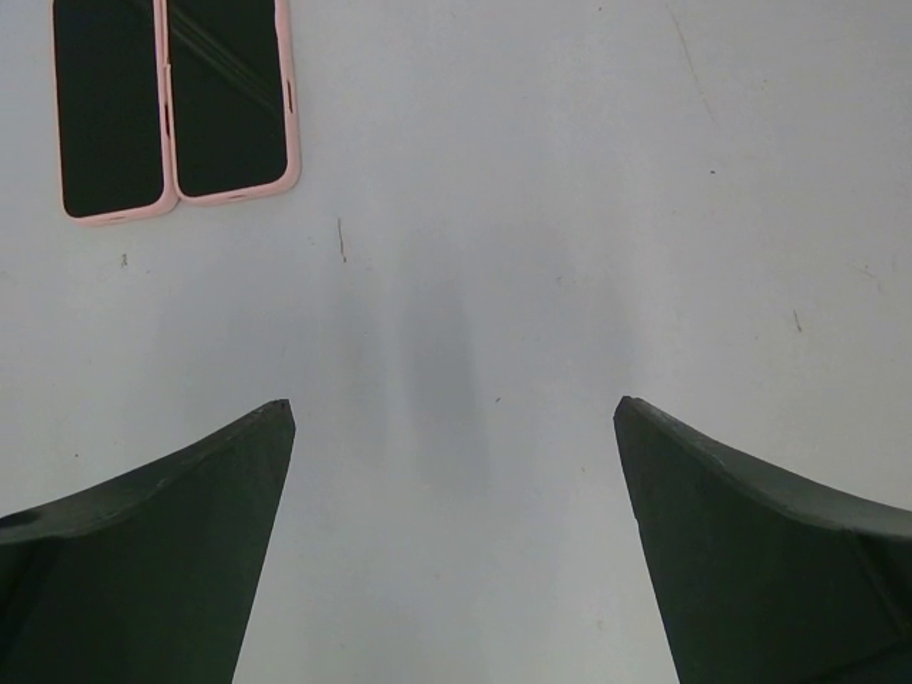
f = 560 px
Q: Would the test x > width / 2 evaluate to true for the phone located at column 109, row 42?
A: no
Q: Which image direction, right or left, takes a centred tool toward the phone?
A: left
